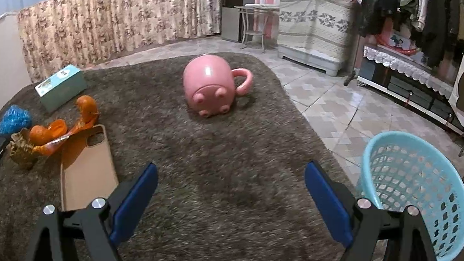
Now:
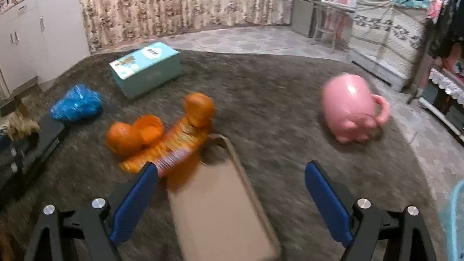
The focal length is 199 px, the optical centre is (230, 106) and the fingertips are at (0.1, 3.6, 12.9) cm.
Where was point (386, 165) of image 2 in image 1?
[251, 129]
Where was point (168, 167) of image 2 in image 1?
[57, 146]
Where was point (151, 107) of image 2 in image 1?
[62, 115]
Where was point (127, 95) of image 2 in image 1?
[48, 110]
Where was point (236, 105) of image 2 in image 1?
[119, 103]
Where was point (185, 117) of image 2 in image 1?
[81, 118]
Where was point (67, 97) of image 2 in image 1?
[5, 115]
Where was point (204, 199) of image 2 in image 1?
[82, 168]
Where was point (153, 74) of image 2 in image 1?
[64, 90]
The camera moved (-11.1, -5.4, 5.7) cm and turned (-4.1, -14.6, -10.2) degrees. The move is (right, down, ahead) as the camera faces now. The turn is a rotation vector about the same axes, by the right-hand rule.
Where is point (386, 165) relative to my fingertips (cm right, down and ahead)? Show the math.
Match in image 1: (251, 129)
Lens distortion: too large to triangulate
Estimated depth ≈ 18.6 cm
Right of the camera ≈ 19.9 cm
Down from the camera ≈ 7.6 cm
From the fingertips = (right, down, depth) − fingertips = (19.9, 7.6, 18.6) − (0.1, 3.6, 12.9) = (19.8, 4.0, 5.7) cm
If I closed now, would that point be between the fingertips? no
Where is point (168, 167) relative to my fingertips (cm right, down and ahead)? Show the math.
Match in image 1: (57, 146)
Lens distortion: large, but it mostly cancels out here
Corrected for the turn = (57, 146) rotated by (4.1, 14.6, 10.2) degrees = (129, 104)
Disparity in y = 104 − 167 = -63 px
Pixels from centre = 104 − 106 = -2 px
Depth = (focal length × move down − pixels from centre × move ahead) ÷ disparity = (199 × (-5.4) − (-2) × 5.7) ÷ (-63) = (-1074.6 − (-11.4)) ÷ (-63) = -1063.2 ÷ (-63) = 16.9 cm
Right of the camera ≈ -5.6 cm
Down from the camera ≈ 5.6 cm
From the fingertips = (right, down, depth) − fingertips = (-5.6, 5.6, 16.9) − (0.1, 3.6, 12.9) = (-5.7, 2.0, 4.0) cm
If I closed now, would that point be between the fingertips? no
